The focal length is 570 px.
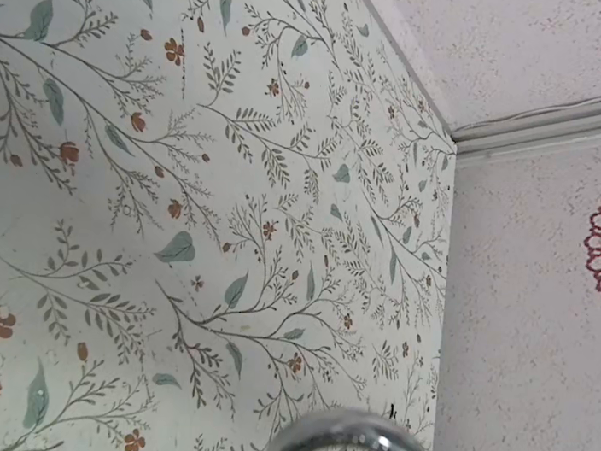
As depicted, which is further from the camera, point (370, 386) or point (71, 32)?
point (370, 386)

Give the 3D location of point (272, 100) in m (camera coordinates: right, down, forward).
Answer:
(-0.022, -0.097, 0.487)

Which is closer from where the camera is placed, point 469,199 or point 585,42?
point 585,42

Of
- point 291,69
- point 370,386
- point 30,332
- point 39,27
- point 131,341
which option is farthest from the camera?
point 370,386

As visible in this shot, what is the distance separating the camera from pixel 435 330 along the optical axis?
71.5cm

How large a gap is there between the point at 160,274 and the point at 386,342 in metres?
0.31

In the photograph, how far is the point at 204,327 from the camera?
0.40 meters

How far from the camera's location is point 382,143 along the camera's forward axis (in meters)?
0.64

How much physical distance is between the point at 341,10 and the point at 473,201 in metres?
0.37

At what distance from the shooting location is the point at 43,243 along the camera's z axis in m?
0.31

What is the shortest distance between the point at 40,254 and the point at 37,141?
5.7 cm

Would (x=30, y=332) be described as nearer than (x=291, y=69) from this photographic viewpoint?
Yes

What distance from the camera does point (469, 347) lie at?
0.76 meters

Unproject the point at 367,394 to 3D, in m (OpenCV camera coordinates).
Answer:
(0.067, 0.159, 0.565)

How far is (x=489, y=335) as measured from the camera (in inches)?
29.58

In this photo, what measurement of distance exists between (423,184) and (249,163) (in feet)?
1.11

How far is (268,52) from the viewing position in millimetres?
488

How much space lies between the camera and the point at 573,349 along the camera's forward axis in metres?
0.68

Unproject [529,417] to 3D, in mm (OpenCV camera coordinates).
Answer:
(284, 223, 679)

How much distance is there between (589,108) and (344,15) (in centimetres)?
39.2

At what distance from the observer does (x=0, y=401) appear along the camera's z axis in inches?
11.28

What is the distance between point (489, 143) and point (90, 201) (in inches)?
25.64

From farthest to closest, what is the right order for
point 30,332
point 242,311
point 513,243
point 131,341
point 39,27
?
point 513,243
point 242,311
point 131,341
point 39,27
point 30,332
